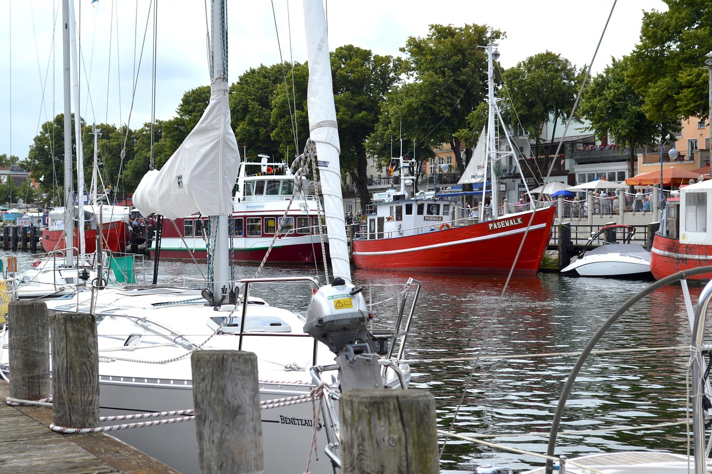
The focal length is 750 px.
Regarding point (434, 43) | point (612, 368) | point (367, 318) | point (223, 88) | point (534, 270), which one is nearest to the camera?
point (367, 318)

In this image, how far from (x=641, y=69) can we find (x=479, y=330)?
2317 centimetres

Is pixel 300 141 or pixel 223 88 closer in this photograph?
pixel 223 88

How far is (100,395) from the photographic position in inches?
276

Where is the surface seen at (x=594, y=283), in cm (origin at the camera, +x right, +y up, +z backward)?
(804, -158, -2530)

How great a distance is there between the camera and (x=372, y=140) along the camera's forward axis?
4938 centimetres

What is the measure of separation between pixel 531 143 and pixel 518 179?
3573mm

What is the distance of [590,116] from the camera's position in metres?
44.2

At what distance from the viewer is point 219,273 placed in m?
8.73

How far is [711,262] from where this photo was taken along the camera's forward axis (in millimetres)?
22656

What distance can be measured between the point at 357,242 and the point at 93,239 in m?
18.1

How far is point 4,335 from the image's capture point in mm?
8359

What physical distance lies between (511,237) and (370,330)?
80.4 ft

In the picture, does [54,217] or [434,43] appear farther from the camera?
[434,43]

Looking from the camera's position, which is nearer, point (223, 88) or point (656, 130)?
point (223, 88)

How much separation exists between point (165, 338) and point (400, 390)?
17.7ft

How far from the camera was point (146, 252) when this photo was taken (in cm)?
5434

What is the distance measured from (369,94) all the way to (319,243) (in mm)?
18618

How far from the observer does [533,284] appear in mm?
25844

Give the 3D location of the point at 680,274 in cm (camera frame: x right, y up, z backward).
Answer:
(149, -17, -345)

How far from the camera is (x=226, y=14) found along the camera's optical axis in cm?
908

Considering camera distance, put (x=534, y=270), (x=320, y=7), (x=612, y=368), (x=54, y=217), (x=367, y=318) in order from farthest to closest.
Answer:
(x=54, y=217), (x=534, y=270), (x=612, y=368), (x=320, y=7), (x=367, y=318)

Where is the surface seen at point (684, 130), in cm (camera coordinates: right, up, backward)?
(2109, 686, -4812)
